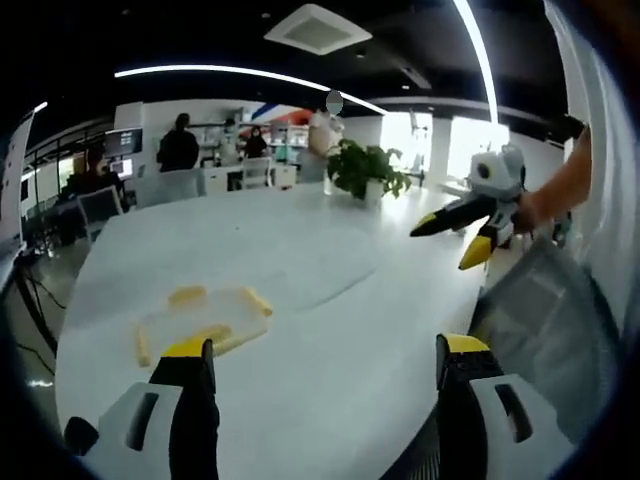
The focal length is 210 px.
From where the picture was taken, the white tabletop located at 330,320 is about 280 millimetres away.
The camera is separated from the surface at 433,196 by 1381 millimetres.
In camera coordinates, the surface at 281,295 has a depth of 323 millimetres.
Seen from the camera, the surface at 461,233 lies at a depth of 643 millimetres.
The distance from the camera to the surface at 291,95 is 4607 millimetres.
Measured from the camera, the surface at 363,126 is 5594 millimetres away.
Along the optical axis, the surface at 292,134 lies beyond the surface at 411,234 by 4181 millimetres.
